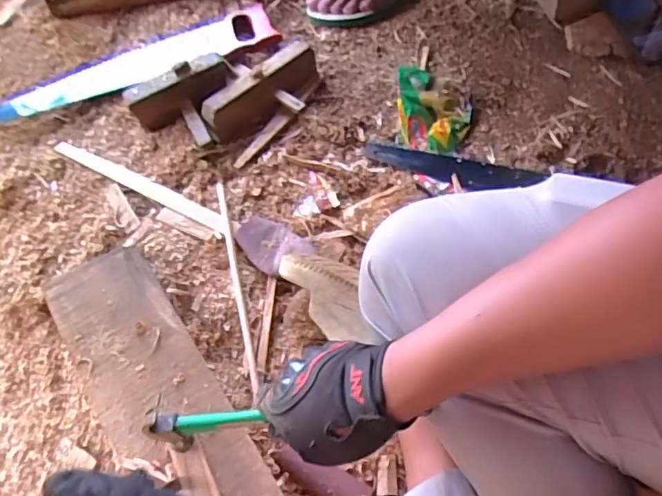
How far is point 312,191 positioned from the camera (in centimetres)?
72.5

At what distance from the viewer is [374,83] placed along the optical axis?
0.821 m

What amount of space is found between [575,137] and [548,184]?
335 mm

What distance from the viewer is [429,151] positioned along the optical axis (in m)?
0.749

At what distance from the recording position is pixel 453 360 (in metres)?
0.360

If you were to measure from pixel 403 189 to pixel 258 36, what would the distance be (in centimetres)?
36.3

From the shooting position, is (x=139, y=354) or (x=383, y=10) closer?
(x=139, y=354)

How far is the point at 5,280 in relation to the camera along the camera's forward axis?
2.190 ft

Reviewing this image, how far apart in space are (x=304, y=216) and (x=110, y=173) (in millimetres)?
282

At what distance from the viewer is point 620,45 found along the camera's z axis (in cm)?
76.6

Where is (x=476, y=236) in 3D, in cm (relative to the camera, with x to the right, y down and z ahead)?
(12.0, -0.9, 43.3)

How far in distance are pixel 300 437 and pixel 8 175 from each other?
23.40 inches

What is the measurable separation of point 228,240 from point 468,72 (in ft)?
1.472

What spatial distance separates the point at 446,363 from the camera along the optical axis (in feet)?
1.182

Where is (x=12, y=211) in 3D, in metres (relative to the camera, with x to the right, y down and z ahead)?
(-0.435, -0.050, 0.719)

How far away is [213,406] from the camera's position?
1.856ft

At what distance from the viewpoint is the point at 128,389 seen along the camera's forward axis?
565 millimetres

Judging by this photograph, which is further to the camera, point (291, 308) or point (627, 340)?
point (291, 308)

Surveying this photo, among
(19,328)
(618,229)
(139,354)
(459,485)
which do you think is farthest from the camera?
(19,328)

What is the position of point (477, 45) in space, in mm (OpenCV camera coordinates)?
(232, -322, 834)

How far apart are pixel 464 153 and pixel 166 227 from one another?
424 millimetres

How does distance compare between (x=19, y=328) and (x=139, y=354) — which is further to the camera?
(x=19, y=328)

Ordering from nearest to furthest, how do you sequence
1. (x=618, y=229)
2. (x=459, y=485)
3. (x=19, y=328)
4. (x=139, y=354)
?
(x=618, y=229)
(x=459, y=485)
(x=139, y=354)
(x=19, y=328)
